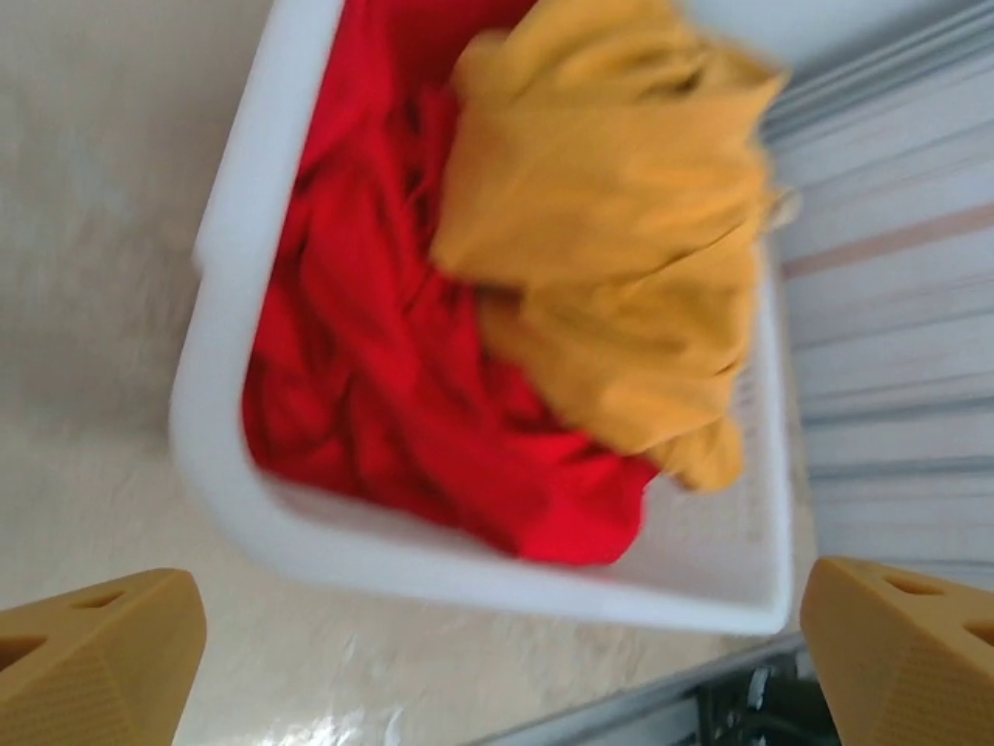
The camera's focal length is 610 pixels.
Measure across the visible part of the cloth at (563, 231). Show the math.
True size ≈ 12.6 cm
Edges: (440, 219), (756, 252)
Apparent size = √((756 - 440)² + (252 - 219)²) = 318 px
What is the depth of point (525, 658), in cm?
32.5
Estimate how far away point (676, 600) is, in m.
0.248
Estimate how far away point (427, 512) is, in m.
0.230
